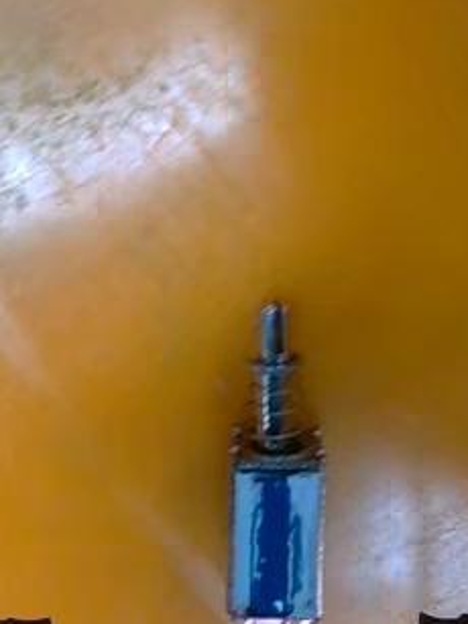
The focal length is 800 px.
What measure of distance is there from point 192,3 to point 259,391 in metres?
0.063

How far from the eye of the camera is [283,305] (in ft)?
0.434

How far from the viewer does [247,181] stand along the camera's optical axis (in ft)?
0.414

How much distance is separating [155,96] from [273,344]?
44mm

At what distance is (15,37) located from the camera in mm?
120

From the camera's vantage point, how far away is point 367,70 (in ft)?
0.395

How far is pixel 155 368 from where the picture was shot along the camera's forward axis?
13.6 cm

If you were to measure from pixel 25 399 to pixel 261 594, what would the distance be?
0.051 m

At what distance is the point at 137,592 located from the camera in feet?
0.493

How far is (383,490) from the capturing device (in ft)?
0.468

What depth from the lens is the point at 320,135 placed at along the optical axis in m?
0.124

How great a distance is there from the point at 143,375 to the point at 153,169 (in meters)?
0.035

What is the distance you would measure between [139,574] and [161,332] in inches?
1.86

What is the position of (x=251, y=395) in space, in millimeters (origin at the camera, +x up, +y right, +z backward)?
(-14, 3, -137)

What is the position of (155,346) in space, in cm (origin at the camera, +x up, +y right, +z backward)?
(-0.6, -1.3, -13.5)

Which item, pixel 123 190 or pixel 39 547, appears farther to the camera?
pixel 39 547

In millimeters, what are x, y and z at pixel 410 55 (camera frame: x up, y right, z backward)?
(39, 27, -120)

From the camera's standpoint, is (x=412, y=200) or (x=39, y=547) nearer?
(x=412, y=200)

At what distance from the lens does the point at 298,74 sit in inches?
4.76

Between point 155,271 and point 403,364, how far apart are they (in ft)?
0.146

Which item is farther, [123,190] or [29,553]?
[29,553]
